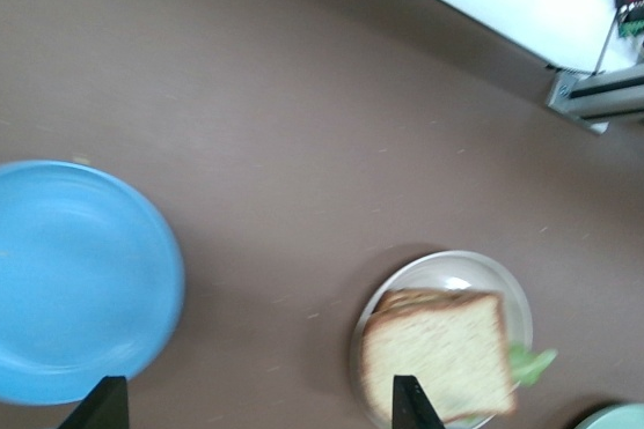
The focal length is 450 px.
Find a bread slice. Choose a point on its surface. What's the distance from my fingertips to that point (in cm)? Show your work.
Where the fingertips would meet: at (261, 385), depth ≈ 16.4 cm
Bread slice: at (449, 342), depth ≈ 44.1 cm
Ahead = object depth - fingertip depth = 44.1 - 16.4 = 27.7 cm
Right of the fingertips ≈ 16.8 cm
Down from the fingertips ≈ 6.4 cm
Straight-line distance = sqrt(ahead^2 + right^2 + down^2) = sqrt(27.7^2 + 16.8^2 + 6.4^2) = 33.0 cm
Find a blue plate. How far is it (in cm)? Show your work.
Pixel: (50, 267)
Edges: (49, 161), (49, 402)
Size in the image = 402 - 161 = 241 px
Physical size ≈ 19.9 cm
Distance from the camera = focal length * physical size / size in the image = 450 * 19.9 / 241 = 37.2 cm
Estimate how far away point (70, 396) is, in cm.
37.3
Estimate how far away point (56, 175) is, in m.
0.358
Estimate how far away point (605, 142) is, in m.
0.508
